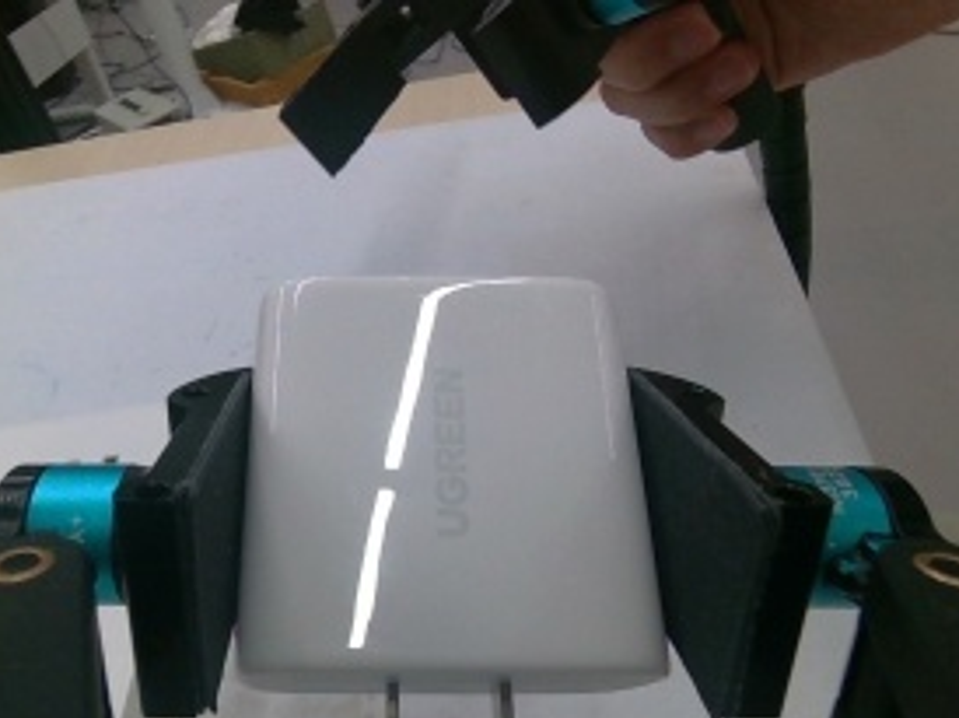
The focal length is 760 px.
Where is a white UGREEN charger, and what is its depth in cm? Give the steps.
Position in the image: (439, 488)
Endpoints: (453, 281), (453, 681)
Span in pixels = 681 − 281 = 400 px
Physical span ≈ 4.4 cm
Depth = focal length × physical span ÷ span in pixels = 760 × 4.4 ÷ 400 = 8.4 cm
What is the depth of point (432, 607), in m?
0.081
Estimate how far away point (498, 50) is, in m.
0.155
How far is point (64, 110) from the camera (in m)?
2.341
